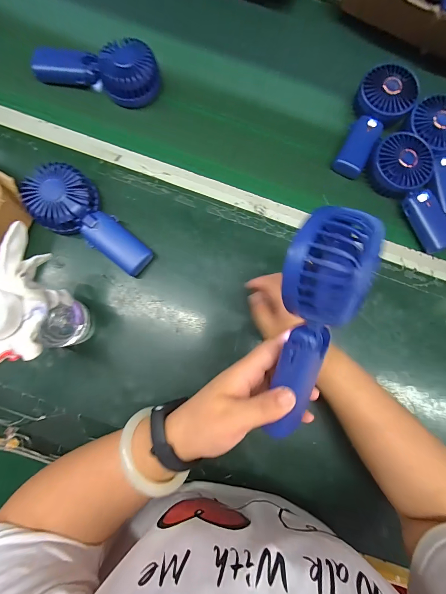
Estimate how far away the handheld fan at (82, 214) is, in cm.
36.6
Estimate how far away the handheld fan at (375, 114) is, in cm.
42.6
